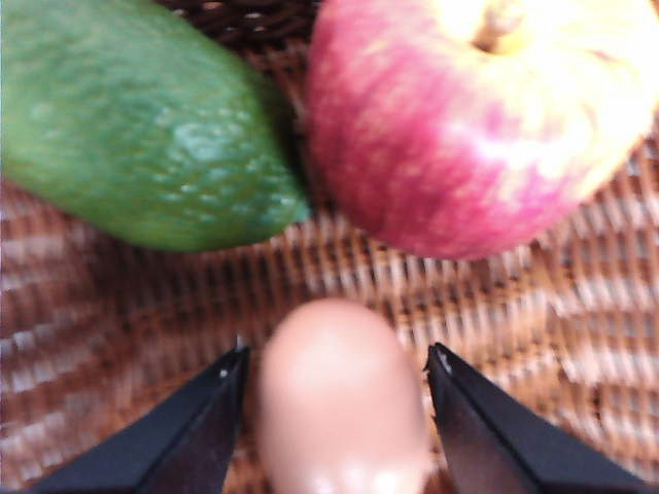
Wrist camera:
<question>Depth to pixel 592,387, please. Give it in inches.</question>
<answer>5.6 inches</answer>
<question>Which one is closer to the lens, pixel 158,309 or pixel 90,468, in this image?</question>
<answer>Pixel 90,468</answer>
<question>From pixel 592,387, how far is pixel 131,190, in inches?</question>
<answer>5.5 inches</answer>
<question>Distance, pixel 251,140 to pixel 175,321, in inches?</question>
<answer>2.7 inches</answer>
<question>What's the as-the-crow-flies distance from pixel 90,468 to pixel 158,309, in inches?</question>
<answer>2.8 inches</answer>
